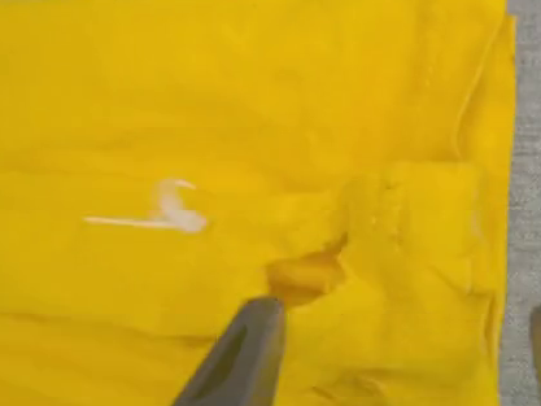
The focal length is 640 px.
viewer distance to the surface at (216,295) (centimeters) = 13.0
the surface at (174,5) compared to the surface at (388,383), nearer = surface at (388,383)
the surface at (228,161) camera depth (centimeters) = 13.9
the surface at (8,245) depth estimate (centimeters) = 14.3
camera depth of the surface at (319,78) (centimeters) = 13.3
